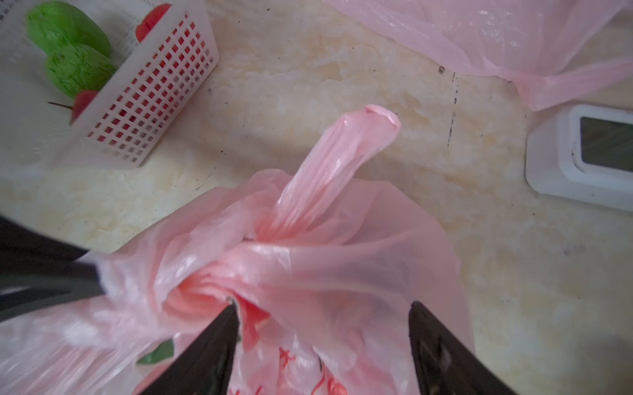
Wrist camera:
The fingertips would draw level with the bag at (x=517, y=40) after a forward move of 23 centimetres.
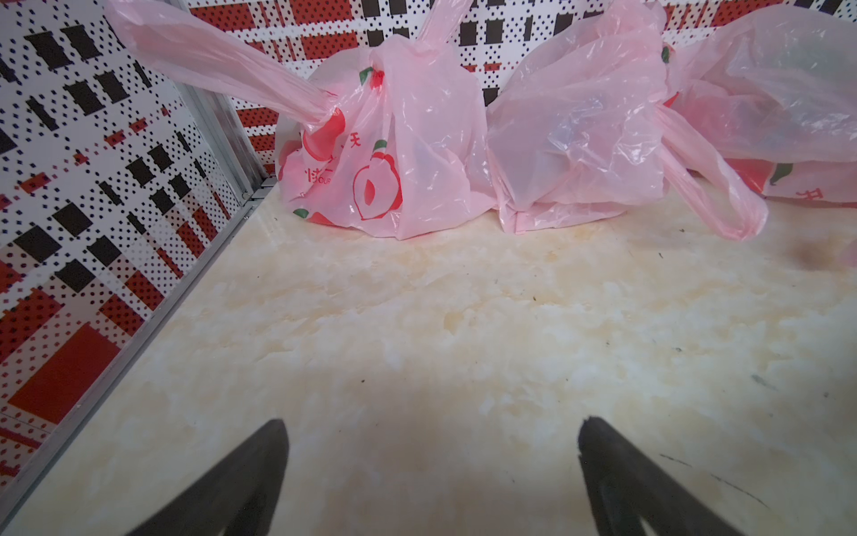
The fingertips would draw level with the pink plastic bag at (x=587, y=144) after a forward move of 18 centimetres.
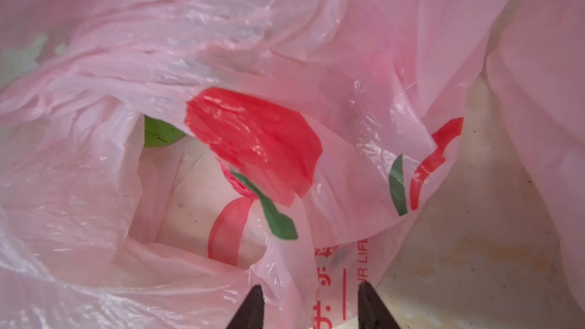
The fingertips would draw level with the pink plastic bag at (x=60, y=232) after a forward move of 2 centimetres.
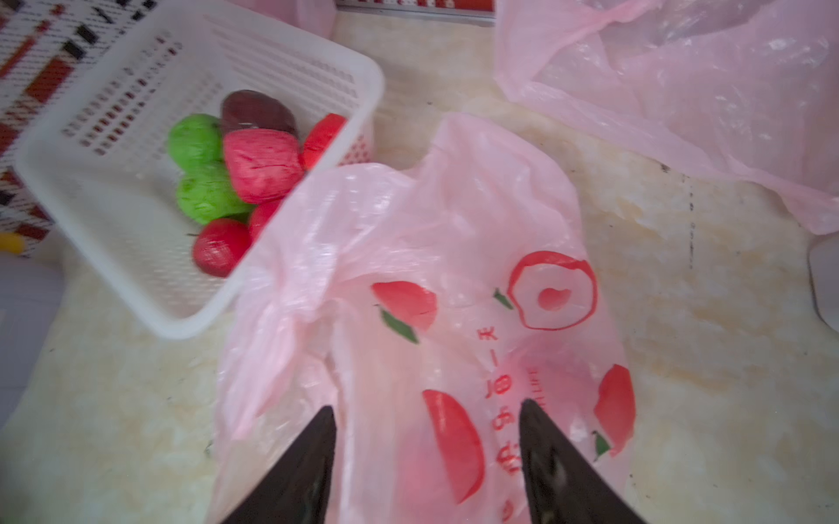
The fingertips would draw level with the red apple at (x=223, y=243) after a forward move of 19 centimetres.
